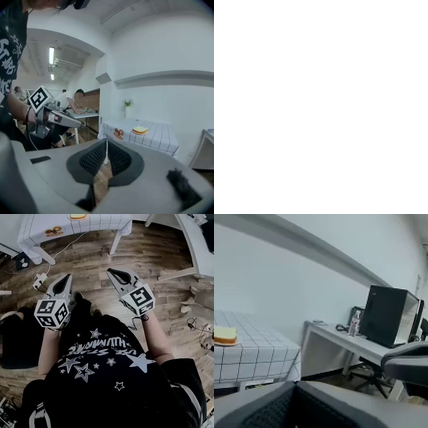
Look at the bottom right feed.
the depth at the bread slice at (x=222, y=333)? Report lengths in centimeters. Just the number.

46.3

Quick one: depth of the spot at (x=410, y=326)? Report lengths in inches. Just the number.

48.5

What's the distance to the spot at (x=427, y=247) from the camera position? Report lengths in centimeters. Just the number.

340.8

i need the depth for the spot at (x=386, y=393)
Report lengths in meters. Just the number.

1.635

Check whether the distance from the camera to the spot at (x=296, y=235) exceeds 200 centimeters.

No.

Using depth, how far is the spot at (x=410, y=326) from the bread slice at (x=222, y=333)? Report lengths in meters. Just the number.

1.347

